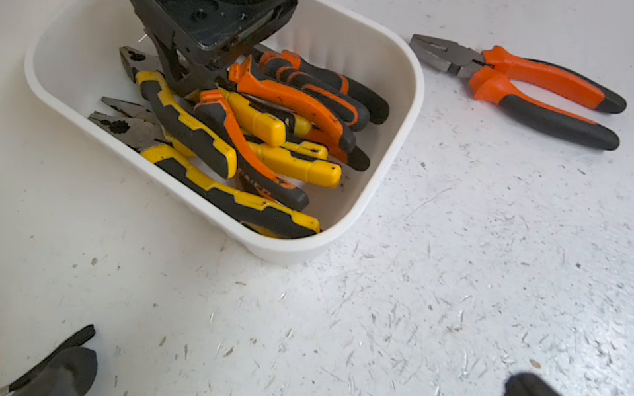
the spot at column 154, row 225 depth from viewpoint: 0.298 meters
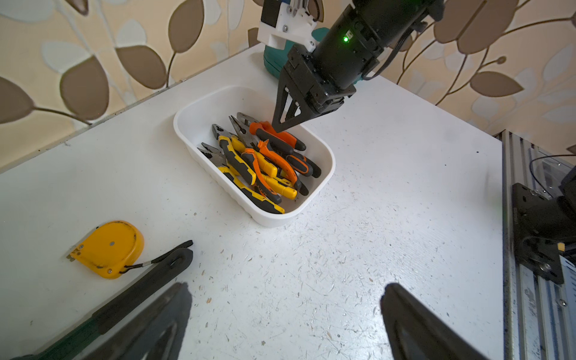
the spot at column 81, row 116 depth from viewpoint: 0.352 meters
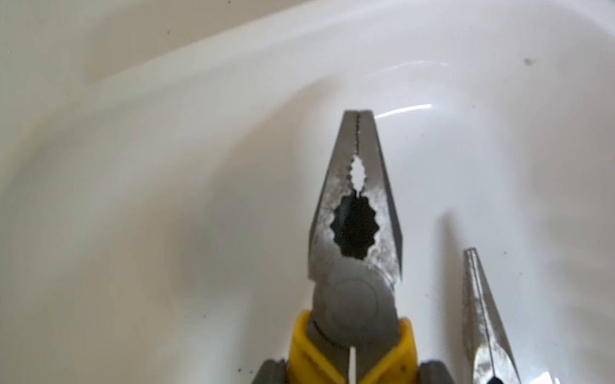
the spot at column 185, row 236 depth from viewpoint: 0.144 meters
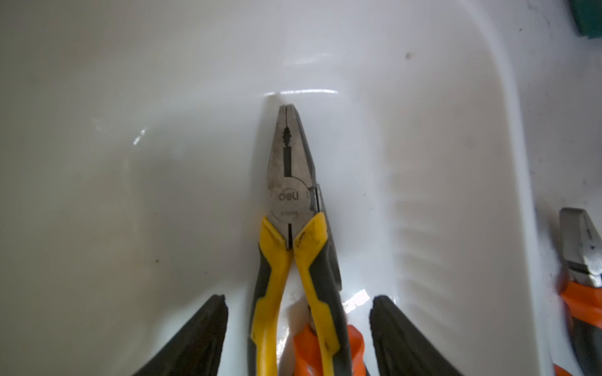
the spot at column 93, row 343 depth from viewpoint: 0.103 meters
